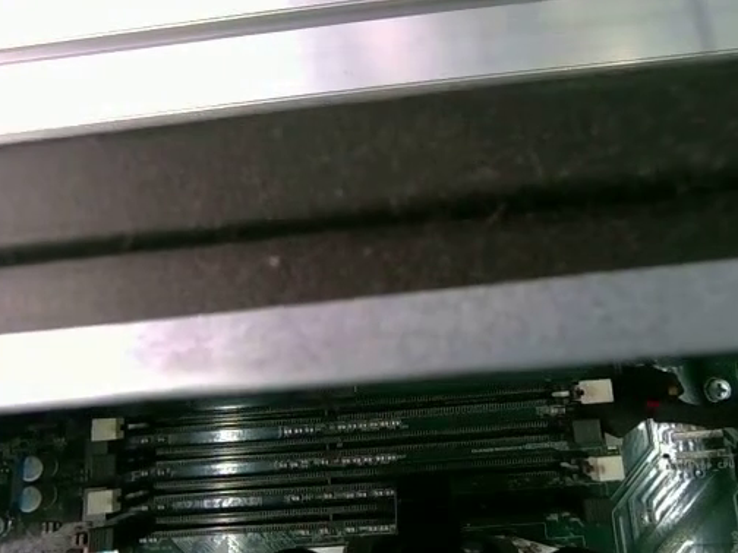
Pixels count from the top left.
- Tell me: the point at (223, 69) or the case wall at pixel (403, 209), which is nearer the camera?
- The case wall at pixel (403, 209)
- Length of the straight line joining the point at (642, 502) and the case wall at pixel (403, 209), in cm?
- 16.7cm
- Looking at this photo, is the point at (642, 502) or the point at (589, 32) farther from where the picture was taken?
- The point at (589, 32)
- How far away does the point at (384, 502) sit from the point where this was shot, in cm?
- 17.4cm
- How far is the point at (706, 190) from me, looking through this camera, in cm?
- 3.5cm
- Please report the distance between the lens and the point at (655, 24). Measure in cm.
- 21.9cm
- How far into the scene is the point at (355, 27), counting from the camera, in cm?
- 23.6cm
